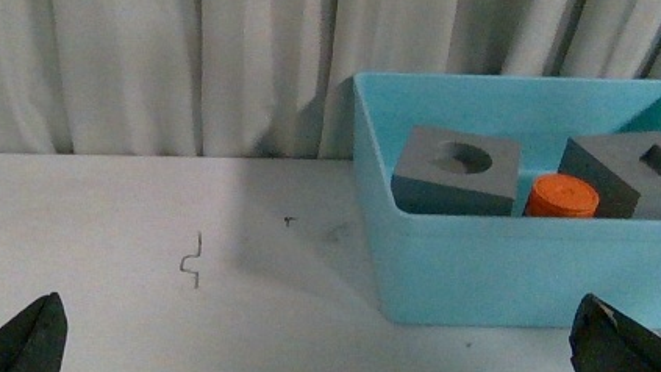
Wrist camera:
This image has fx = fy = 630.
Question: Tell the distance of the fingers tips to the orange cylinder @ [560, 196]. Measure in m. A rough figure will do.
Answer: 0.43

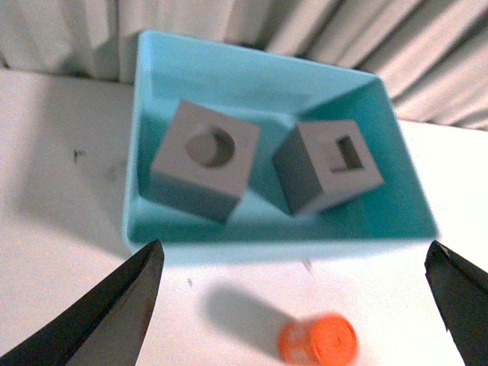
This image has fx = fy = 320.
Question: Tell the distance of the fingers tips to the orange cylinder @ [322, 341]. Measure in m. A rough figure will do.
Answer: 0.21

